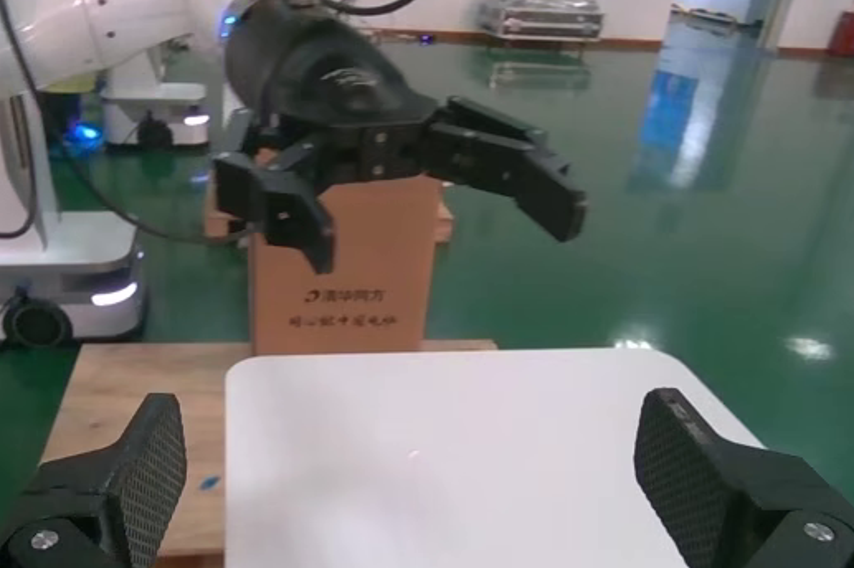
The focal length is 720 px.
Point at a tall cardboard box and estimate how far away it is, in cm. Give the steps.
Pixel: (349, 311)
Endpoints: (250, 268), (431, 264)
Size in the image = √((431 - 250)² + (268 - 264)²) = 181 px
Physical size ≈ 41.7 cm
Depth = focal length × physical size / size in the image = 720 × 41.7 / 181 = 165.9 cm
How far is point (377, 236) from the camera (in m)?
1.618
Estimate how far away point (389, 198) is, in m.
1.566
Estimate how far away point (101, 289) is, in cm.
255.7
